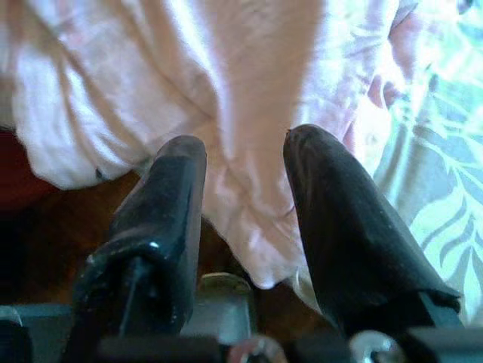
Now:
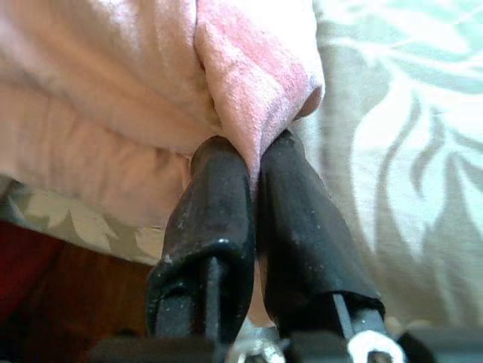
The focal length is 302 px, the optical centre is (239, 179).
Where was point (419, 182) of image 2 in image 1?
[444, 256]
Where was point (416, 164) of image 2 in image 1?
[447, 245]
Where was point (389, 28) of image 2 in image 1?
[467, 151]
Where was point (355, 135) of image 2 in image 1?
[418, 213]
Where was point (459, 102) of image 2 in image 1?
out of view
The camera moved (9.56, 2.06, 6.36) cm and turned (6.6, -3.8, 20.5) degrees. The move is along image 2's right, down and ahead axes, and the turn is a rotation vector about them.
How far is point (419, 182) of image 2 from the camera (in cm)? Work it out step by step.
Same point in image 1: (444, 256)
Lens distortion: small
Corrected for the turn = (444, 256) rotated by (-6.6, 3.8, -20.5) degrees = (501, 211)
Disparity in x = 501 - 419 = 82 px
Pixels from centre = 501 - 239 = 262 px
Depth = (focal length * move right - pixels from centre * move ahead) / disparity = (302 * 9.56 - 262 * 6.36) / 82 = (2887.12 - 1666.32) / 82 = 1220.8 / 82 = 14.9 cm
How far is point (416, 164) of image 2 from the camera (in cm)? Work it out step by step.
Same point in image 1: (447, 245)
Lens distortion: small
Corrected for the turn = (447, 245) rotated by (-6.6, 3.8, -20.5) degrees = (499, 199)
Disparity in x = 499 - 416 = 83 px
Pixels from centre = 499 - 239 = 260 px
Depth = (focal length * move right - pixels from centre * move ahead) / disparity = (302 * 9.56 - 260 * 6.36) / 83 = (2887.12 - 1653.6) / 83 = 1233.52 / 83 = 14.9 cm
